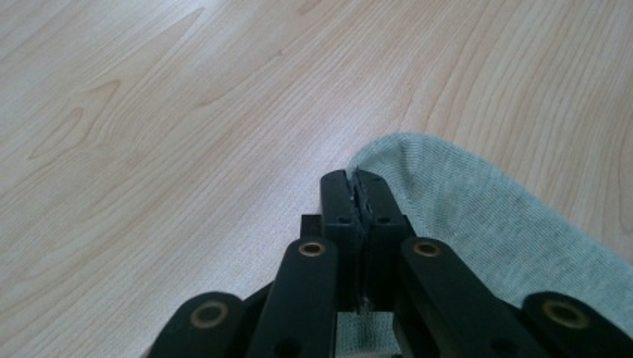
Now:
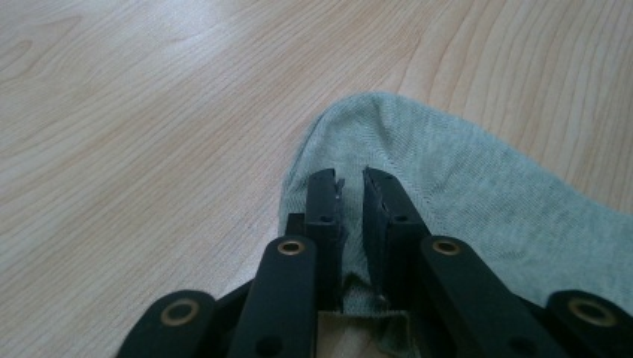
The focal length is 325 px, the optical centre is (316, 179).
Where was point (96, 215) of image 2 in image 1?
[161, 268]
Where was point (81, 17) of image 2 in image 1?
[119, 81]
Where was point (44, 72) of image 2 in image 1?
[98, 139]
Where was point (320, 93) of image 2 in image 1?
[327, 155]
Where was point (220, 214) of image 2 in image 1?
[254, 265]
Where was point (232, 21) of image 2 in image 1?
[249, 82]
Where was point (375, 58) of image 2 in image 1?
[373, 119]
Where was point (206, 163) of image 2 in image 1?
[240, 222]
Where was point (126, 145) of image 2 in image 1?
[175, 207]
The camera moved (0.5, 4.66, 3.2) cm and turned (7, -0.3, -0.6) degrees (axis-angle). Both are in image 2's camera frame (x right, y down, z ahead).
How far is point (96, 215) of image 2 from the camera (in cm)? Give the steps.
Same point in image 1: (161, 268)
Lens distortion: small
With the camera's turn undone = (161, 268) rotated by (-7, 0.3, 0.6) degrees = (155, 310)
Shift in y = 310 - 215 = 95 px
Pixels from centre = 310 - 179 = 131 px
Depth = (focal length * move down - pixels from centre * move ahead) / shift = (325 * 4.66 - 131 * 3.2) / 95 = (1514.5 - 419.2) / 95 = 1095.3 / 95 = 11.5 cm
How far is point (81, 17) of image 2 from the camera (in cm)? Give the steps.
Same point in image 1: (119, 81)
Lens distortion: small
With the camera's turn undone = (119, 81) rotated by (-7, 0.3, 0.6) degrees = (128, 121)
Shift in y = 121 - 17 = 104 px
Pixels from centre = 121 - 179 = -58 px
Depth = (focal length * move down - pixels from centre * move ahead) / shift = (325 * 4.66 - (-58) * 3.2) / 104 = (1514.5 - (-185.6)) / 104 = 1700.1 / 104 = 16.3 cm
